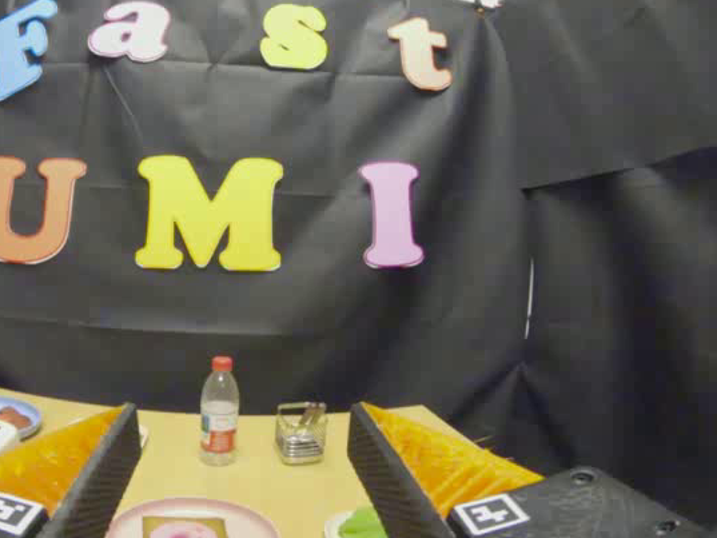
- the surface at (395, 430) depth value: 132 mm
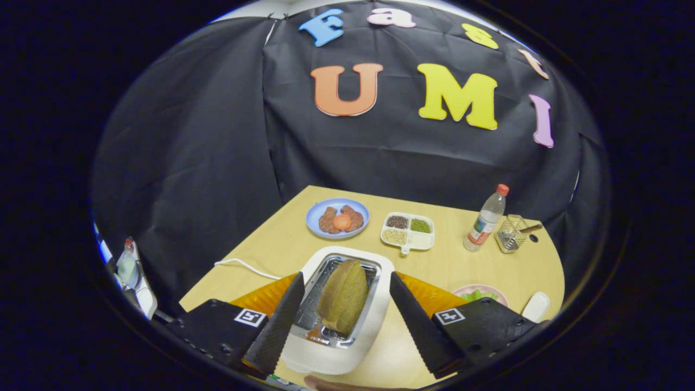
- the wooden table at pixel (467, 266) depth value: 360 mm
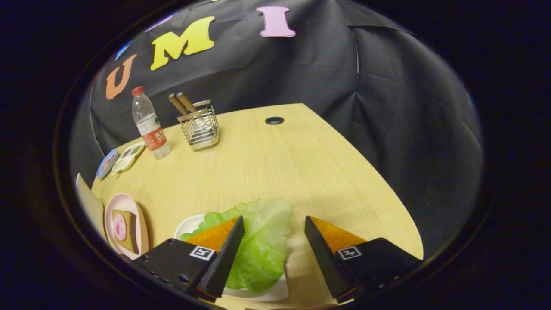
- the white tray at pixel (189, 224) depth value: 140 mm
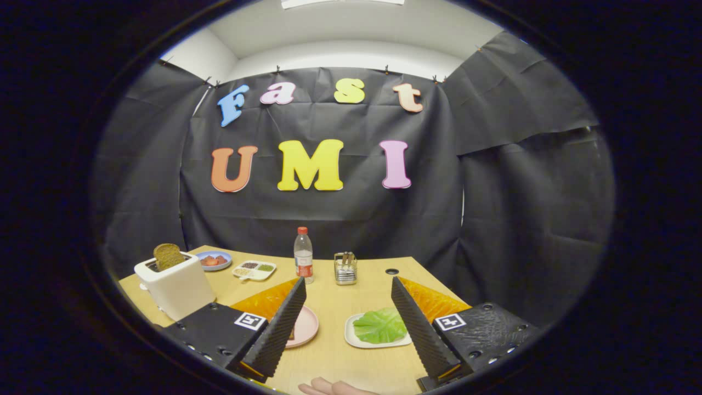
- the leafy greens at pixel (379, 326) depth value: 307 mm
